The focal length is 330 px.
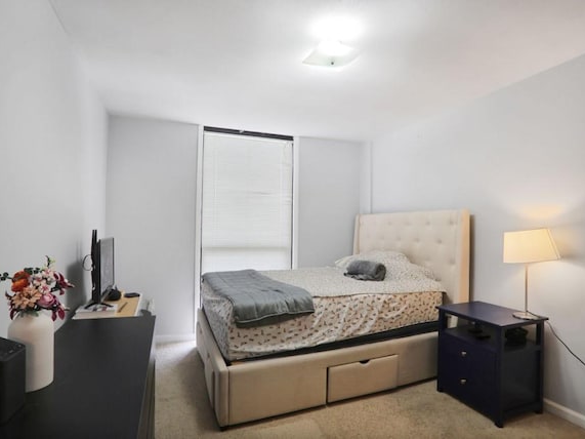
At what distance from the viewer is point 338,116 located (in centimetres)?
357

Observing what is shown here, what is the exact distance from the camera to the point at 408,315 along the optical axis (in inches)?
109

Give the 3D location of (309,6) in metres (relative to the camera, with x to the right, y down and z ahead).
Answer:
(0.09, -1.11, 1.74)

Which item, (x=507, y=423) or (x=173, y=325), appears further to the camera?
(x=173, y=325)

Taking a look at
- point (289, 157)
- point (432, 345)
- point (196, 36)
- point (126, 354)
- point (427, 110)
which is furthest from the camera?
point (289, 157)

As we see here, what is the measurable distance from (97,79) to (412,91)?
103 inches

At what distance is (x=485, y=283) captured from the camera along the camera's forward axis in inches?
113

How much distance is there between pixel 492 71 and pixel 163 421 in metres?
3.41

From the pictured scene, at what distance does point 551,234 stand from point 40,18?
3.37 meters

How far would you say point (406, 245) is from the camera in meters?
3.55

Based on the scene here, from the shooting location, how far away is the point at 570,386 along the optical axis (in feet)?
7.47

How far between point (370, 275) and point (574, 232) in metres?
1.56

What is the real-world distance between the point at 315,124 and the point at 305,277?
1779 mm

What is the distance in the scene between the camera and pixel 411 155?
3810mm

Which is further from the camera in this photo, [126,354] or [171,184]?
[171,184]

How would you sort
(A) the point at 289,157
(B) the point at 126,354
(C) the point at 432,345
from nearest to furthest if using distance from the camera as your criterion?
(B) the point at 126,354
(C) the point at 432,345
(A) the point at 289,157

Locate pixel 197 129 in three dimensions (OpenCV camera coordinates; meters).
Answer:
(-1.13, -1.07, 3.96)

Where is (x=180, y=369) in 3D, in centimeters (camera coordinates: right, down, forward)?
(-102, 137, 304)

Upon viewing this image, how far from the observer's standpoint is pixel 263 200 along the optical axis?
4346 millimetres

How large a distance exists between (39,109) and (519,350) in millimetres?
3207

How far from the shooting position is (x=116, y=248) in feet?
12.0

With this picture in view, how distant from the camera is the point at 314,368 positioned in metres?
2.34
